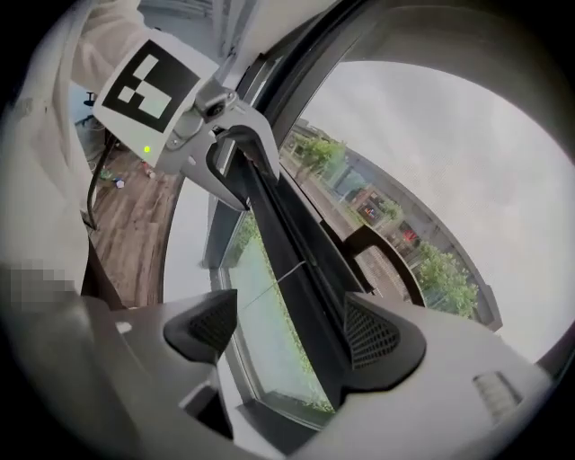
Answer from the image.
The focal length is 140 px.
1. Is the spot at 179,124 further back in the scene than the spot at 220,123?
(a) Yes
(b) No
b
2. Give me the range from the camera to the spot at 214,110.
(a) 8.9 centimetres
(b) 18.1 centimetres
a
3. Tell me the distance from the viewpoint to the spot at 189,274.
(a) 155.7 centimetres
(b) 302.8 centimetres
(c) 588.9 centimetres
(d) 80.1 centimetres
d
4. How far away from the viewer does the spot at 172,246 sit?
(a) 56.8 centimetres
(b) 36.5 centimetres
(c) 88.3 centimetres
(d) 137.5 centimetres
c
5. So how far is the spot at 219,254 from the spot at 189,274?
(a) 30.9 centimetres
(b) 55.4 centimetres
a
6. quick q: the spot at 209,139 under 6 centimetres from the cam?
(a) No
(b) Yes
a
